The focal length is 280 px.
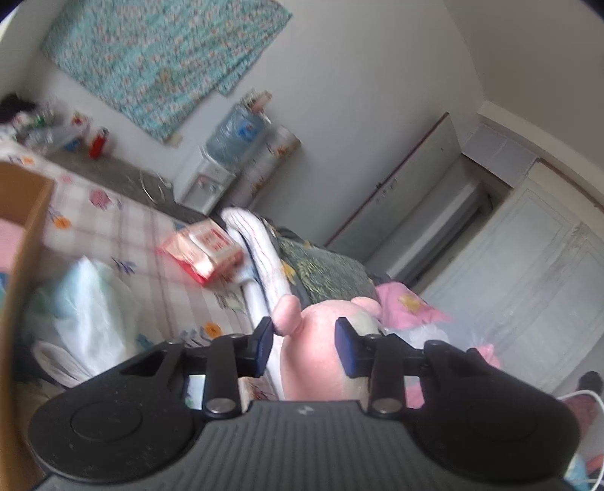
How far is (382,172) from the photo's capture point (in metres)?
2.439

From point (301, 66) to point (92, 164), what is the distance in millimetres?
1490

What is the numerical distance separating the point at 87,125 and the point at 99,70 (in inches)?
14.07

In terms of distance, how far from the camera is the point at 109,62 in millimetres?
1043

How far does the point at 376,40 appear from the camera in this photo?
160.3cm

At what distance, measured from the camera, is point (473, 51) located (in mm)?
1785

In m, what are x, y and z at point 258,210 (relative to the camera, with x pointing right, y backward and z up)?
(-0.379, -2.200, 0.369)

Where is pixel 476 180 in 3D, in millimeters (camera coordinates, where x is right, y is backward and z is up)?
(2155, -3004, 970)

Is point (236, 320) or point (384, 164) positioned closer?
point (236, 320)

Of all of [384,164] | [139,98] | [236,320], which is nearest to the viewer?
[236,320]

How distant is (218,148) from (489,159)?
103.73 inches

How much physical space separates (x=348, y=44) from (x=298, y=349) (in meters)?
2.155

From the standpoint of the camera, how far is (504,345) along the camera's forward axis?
1855 mm

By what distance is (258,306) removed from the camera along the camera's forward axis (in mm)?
569

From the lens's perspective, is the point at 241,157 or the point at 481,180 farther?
the point at 481,180

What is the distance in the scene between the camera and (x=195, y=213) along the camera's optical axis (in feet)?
5.687

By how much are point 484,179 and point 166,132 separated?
3.152 metres

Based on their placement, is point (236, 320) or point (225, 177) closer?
point (236, 320)

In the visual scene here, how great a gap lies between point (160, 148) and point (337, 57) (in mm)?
1379

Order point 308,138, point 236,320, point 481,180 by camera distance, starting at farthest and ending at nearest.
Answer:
1. point 481,180
2. point 308,138
3. point 236,320

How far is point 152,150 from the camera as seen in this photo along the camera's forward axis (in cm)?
155.6

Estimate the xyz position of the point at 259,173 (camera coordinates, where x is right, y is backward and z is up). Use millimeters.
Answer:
(-322, -1860, 578)

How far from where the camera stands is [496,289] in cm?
203.8
